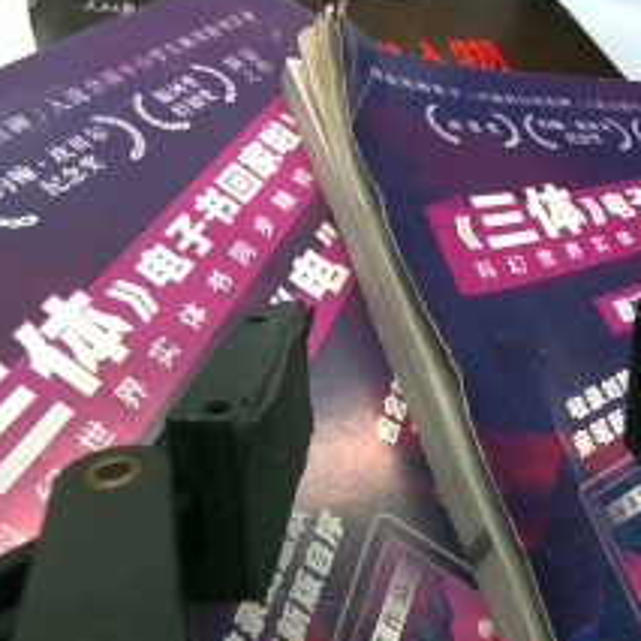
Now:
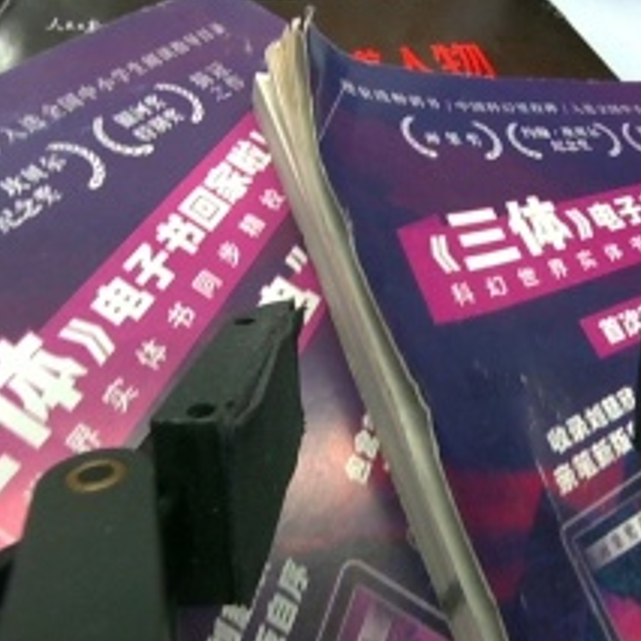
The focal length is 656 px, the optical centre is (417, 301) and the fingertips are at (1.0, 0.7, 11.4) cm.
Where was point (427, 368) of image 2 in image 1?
[456, 336]
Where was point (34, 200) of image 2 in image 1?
[80, 167]
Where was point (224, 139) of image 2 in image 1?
[256, 119]
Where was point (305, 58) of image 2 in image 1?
[339, 44]
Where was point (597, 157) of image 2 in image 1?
[609, 151]
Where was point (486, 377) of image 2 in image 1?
[509, 347]
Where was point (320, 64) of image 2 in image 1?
[352, 51]
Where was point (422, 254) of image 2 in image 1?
[448, 231]
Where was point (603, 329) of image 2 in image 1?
[616, 308]
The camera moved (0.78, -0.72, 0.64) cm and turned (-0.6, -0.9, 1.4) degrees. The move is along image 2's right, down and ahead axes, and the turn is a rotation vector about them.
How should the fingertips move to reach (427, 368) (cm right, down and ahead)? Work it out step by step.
In image 1: (456, 336)
Lens distortion: small
Without the rotation = (456, 336) rotated by (0.6, 0.9, -1.4) degrees = (467, 328)
Shift in x = 467 - 427 = 40 px
Pixels from centre = 467 - 417 = 50 px
Depth = (focal length * move right - pixels from centre * move ahead) / shift = (656 * 0.78 - 50 * 0.64) / 40 = (511.68 - 32) / 40 = 479.68 / 40 = 12.0 cm
Right of the camera = (x - centre x) * depth / focal length = (427 - 417) * 12.0 / 656 = 0.2 cm
Down from the camera = (y - centre y) * depth / focal length = (368 - 301) * 12.0 / 656 = 1.2 cm
Offset = (right, down, depth) - fingertips = (0.2, 1.2, 12.0) - (1.0, 0.7, 11.4) = (-0.8, 0.5, 0.6) cm
Between the fingers? yes
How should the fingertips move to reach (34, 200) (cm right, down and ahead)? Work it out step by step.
In image 1: (80, 167)
Lens distortion: small
Without the rotation = (80, 167) rotated by (0.6, 0.9, -1.4) degrees = (89, 169)
Shift in x = 89 - 34 = 55 px
Pixels from centre = 89 - 417 = -328 px
Depth = (focal length * move right - pixels from centre * move ahead) / shift = (656 * 0.78 - (-328) * 0.64) / 55 = (511.68 - (-209.92)) / 55 = 721.6 / 55 = 13.1 cm
Right of the camera = (x - centre x) * depth / focal length = (34 - 417) * 13.1 / 656 = -7.6 cm
Down from the camera = (y - centre y) * depth / focal length = (200 - 301) * 13.1 / 656 = -2.0 cm
Offset = (right, down, depth) - fingertips = (-7.6, -2.0, 13.1) - (1.0, 0.7, 11.4) = (-8.6, -2.7, 1.7) cm
Between the fingers? no
